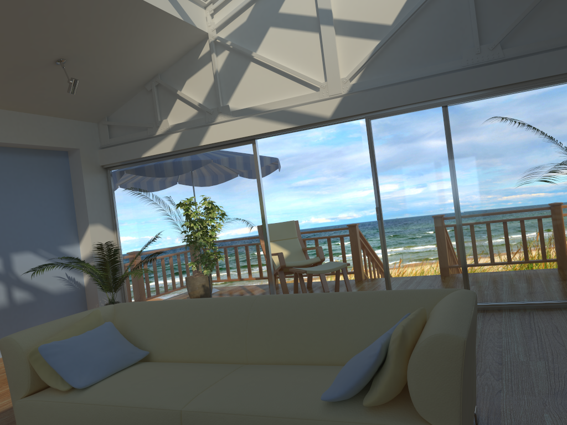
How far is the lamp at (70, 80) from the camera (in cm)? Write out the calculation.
Edge pixels: (62, 58), (75, 94)
True span ≈ 37.7 cm
Span in the image = sqrt((75 - 62)^2 + (94 - 58)^2) = 38 px
Focal length ≈ 490 px
Distance = focal length * true span / span in the image = 490 * 37.7 / 38 = 486.1 cm
